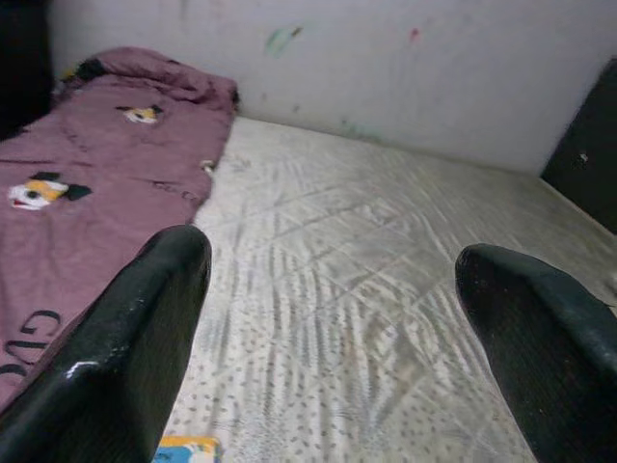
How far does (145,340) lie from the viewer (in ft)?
0.207

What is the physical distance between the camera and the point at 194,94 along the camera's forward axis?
1223 mm

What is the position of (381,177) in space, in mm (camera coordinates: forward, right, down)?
(1208, 213, -165)

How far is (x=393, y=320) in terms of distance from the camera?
26.50 inches

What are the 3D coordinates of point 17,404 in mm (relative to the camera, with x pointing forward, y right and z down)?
(52, -39, 23)

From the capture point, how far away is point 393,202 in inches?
42.24

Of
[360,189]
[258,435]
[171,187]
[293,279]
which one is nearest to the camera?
[258,435]

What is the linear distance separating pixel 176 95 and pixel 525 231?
1128mm

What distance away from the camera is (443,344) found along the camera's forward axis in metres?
0.652

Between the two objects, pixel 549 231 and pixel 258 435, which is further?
pixel 549 231

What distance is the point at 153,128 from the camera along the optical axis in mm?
1033

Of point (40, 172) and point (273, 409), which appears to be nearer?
point (273, 409)

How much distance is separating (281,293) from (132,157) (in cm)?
49.9

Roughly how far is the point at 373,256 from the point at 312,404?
0.385 meters

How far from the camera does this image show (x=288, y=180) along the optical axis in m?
1.029

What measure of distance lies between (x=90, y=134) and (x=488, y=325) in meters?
1.039

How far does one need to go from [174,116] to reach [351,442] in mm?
983

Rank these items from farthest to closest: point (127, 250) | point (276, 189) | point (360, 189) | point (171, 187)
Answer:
point (360, 189) → point (276, 189) → point (171, 187) → point (127, 250)

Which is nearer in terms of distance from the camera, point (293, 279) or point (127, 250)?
point (127, 250)

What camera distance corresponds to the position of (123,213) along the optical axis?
28.06 inches

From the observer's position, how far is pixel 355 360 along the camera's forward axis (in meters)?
0.583

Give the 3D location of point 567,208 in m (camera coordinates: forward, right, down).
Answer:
(1.366, 0.896, -0.076)

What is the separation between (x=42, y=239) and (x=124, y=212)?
0.457 ft
